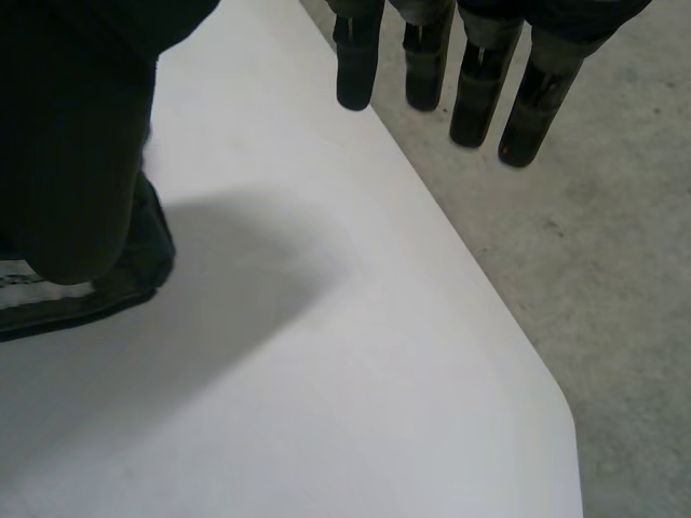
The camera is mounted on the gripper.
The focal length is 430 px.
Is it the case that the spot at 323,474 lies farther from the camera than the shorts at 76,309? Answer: Yes.
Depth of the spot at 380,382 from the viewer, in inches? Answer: Roughly 10.7 inches.
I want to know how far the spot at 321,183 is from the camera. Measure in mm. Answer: Roughly 351 millimeters.
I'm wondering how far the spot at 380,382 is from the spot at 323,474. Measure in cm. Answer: Roughly 8.0 centimeters.
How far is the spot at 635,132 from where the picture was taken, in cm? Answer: Roughly 48.3 centimeters.
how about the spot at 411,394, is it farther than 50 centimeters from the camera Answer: No.
